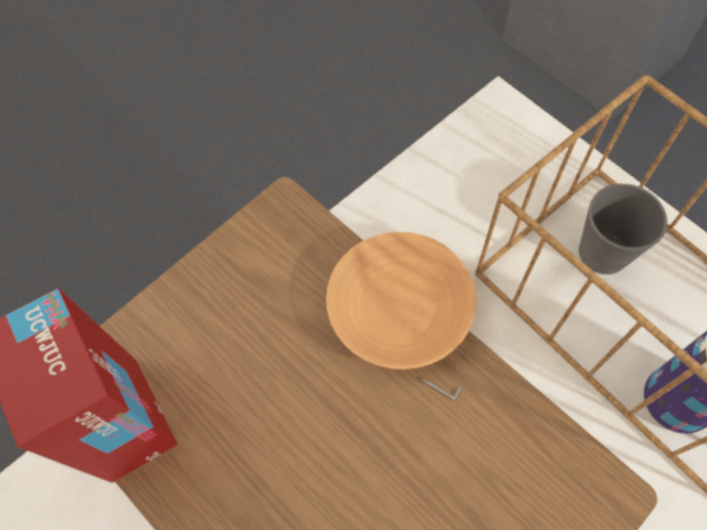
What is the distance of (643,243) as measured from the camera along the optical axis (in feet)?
2.13

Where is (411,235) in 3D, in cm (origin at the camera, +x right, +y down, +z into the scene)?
(6.0, -3.0, 67.9)

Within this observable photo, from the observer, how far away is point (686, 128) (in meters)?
1.90

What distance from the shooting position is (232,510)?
59.0cm

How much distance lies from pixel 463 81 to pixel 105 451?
1710mm

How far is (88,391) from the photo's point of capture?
1.518ft

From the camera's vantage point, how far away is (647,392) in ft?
1.99

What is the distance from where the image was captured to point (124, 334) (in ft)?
2.19

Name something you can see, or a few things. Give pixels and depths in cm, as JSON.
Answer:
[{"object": "box", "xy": [72, 390], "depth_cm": 46.4}, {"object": "plate", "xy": [400, 300], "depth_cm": 66.9}, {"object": "cup", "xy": [621, 225], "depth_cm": 67.8}]

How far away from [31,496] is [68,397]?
0.681 ft

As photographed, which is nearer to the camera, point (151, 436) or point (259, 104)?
point (151, 436)

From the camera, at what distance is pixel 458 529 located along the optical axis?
57.5cm

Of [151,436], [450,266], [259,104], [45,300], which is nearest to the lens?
[45,300]

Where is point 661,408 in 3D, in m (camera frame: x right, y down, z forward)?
(0.277, 0.129, 0.583)

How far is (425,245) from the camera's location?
2.225 feet

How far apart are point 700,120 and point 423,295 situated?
0.973ft

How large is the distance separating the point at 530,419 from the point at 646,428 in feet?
0.34

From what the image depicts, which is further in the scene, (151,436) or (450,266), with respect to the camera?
(450,266)
